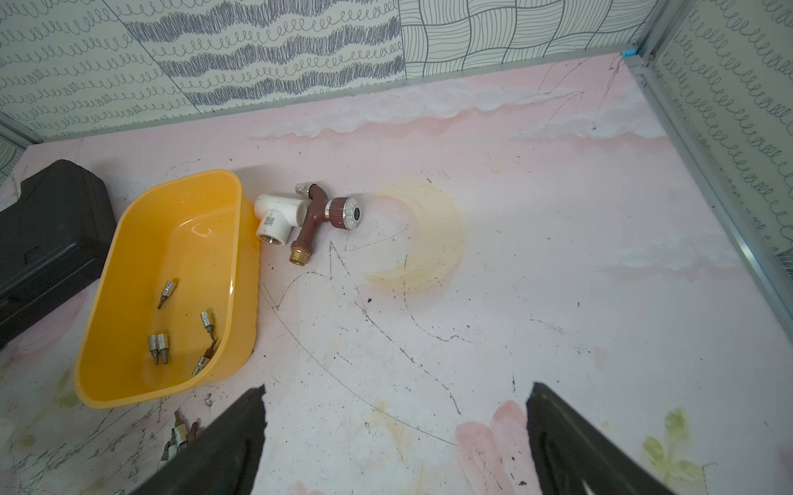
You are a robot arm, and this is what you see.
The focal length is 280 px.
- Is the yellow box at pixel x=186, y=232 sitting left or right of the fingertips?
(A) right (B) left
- B
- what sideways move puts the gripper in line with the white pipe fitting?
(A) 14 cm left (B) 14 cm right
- A
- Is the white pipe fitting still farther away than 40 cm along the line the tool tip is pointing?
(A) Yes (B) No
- B
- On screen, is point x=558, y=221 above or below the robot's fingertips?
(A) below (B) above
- B
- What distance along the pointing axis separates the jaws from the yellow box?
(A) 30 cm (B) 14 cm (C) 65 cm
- A
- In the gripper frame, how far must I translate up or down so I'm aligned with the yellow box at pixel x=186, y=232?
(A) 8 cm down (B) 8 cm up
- A
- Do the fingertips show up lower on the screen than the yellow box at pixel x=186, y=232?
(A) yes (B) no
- A
